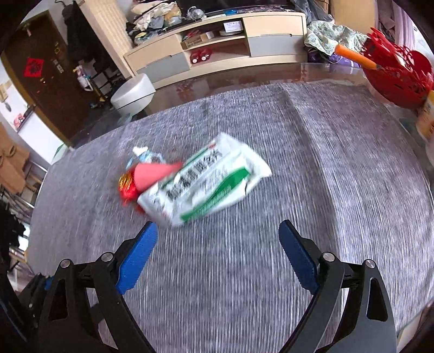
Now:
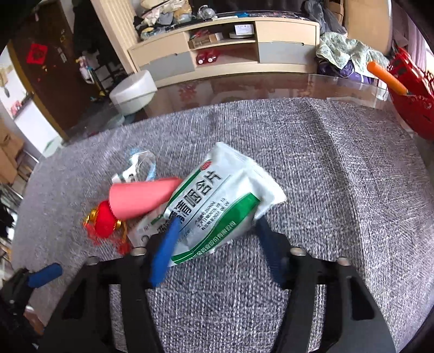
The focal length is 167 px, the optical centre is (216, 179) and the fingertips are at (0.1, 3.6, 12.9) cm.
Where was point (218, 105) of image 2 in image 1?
[209, 97]
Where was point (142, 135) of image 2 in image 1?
[151, 126]
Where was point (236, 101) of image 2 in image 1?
[223, 93]
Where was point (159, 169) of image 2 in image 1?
[166, 147]
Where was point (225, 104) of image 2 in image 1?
[214, 96]
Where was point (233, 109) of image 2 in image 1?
[221, 98]
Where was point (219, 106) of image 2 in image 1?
[209, 98]
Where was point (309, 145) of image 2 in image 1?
[279, 118]
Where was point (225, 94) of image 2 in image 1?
[221, 89]
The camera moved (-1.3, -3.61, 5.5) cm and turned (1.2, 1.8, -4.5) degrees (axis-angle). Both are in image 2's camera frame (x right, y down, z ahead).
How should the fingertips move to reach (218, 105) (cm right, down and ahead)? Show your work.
Same point in image 1: (209, 97)
Lens distortion: small
Without the rotation = (209, 97) rotated by (-1.2, -1.8, 4.5) degrees = (210, 101)
Disparity in x = 210 - 218 = -8 px, too small to triangulate
Depth by eye ≈ 22.0 cm
Right of the camera ≈ 0.2 cm
Down from the camera ≈ -10.3 cm
Offset = (right, down, depth) - fingertips = (0.2, -10.3, 22.0) - (0.1, 3.6, 12.9) = (0.1, -13.9, 9.1) cm
Would the fingertips close on that exact spot? no
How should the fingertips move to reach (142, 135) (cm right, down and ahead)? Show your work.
Same point in image 1: (151, 126)
Lens distortion: too large to triangulate
Depth by eye ≈ 21.8 cm
Right of the camera ≈ -10.6 cm
Down from the camera ≈ -6.2 cm
Offset = (right, down, depth) - fingertips = (-10.6, -6.2, 21.8) - (0.1, 3.6, 12.9) = (-10.7, -9.8, 8.9) cm
Would the fingertips close on that exact spot? no
